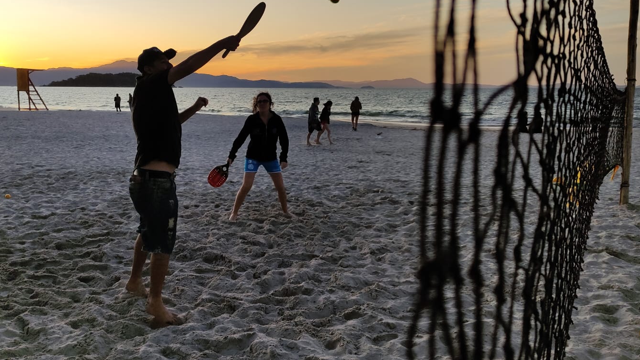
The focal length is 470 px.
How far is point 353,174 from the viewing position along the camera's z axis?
998cm

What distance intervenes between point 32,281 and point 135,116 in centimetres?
218

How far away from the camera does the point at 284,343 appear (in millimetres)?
3365

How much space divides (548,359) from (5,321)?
3.68 m

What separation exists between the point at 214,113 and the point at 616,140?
4082cm

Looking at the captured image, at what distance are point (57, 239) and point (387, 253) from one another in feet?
12.3

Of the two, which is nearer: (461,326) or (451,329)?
(461,326)

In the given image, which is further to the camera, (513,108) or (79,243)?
(79,243)

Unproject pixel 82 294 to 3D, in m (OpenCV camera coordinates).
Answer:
(-2.05, 0.99, 4.09)

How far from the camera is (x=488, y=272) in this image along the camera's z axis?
479cm

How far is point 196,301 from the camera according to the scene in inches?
159

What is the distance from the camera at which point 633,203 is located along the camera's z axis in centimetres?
745

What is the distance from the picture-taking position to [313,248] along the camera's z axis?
539cm

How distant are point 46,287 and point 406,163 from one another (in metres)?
9.11

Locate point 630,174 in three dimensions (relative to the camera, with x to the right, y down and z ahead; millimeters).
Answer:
(7082, -125, 10782)

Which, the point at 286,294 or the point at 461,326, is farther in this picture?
the point at 286,294

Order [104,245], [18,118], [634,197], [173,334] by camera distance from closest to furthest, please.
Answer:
[173,334], [104,245], [634,197], [18,118]

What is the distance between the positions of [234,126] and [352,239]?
19.9m

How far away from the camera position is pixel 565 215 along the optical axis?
2.37 meters

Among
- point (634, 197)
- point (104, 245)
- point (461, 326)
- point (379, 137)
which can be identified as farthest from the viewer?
point (379, 137)

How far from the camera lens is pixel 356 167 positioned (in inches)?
436

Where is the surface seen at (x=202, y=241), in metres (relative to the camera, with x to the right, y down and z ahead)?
(-1.36, 0.72, 5.53)

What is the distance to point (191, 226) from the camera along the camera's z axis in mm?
6103
